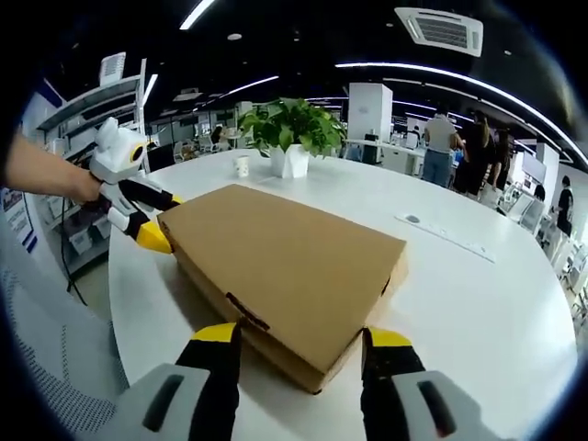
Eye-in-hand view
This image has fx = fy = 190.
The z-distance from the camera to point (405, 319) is 0.198 metres.
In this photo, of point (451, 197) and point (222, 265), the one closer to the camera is point (222, 265).
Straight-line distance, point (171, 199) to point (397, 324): 0.362 metres.
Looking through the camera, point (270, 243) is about 0.160 metres away.
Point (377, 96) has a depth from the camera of 3.927 metres.
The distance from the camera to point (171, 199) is 0.253 metres.
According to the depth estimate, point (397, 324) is 0.193 metres from the camera.
